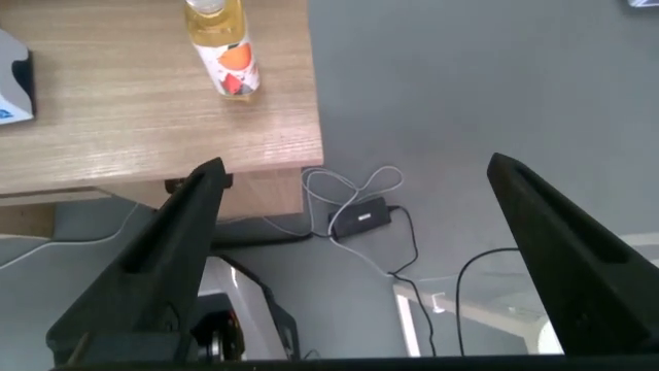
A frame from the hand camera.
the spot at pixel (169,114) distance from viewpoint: 46.9 cm
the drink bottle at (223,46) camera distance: 34.8 cm
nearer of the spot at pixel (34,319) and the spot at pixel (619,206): The spot at pixel (34,319)
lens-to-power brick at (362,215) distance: 117.4 cm
